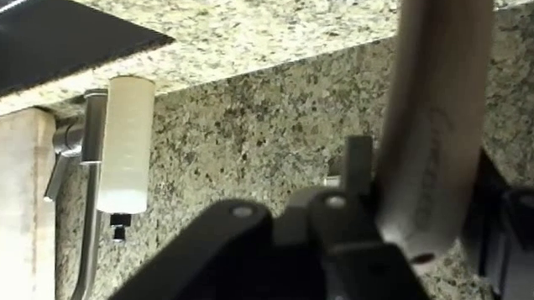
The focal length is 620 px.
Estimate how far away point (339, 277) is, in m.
0.095
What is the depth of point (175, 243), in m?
0.112
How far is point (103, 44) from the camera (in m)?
0.809
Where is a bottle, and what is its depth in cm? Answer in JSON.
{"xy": [127, 144], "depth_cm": 82.0}
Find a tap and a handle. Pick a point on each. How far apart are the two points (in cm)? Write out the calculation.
Tap: pixel (95, 128), depth ≈ 86.1 cm
Handle: pixel (456, 6), depth ≈ 13.2 cm
Offset in the image plane ≈ 32.3 cm
Depth offset = 86.1 - 13.2 = 72.9 cm
Total distance = √(offset in the image plane² + depth offset²) = √(32.3² + 72.9²) = 79.7 cm
